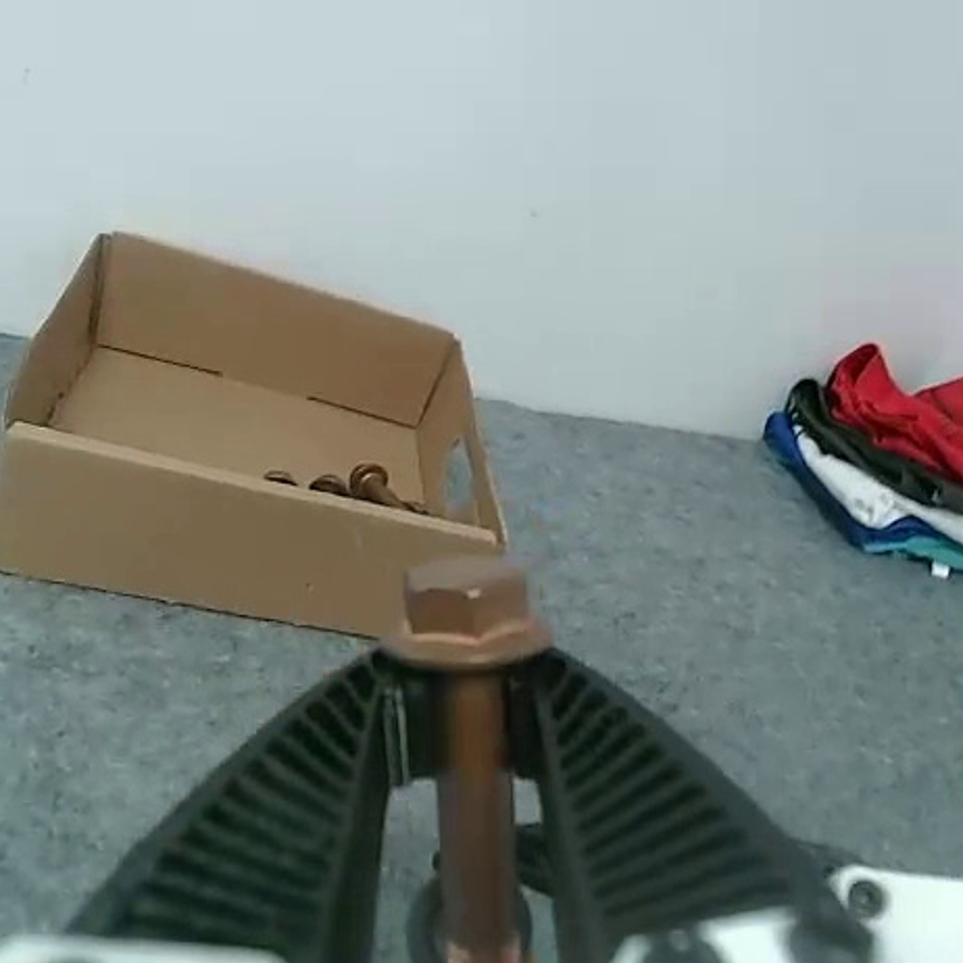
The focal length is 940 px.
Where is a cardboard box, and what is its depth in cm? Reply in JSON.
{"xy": [182, 374], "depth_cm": 50.7}
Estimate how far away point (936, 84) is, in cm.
60.6
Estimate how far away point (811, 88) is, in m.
0.573
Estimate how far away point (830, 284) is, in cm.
68.4
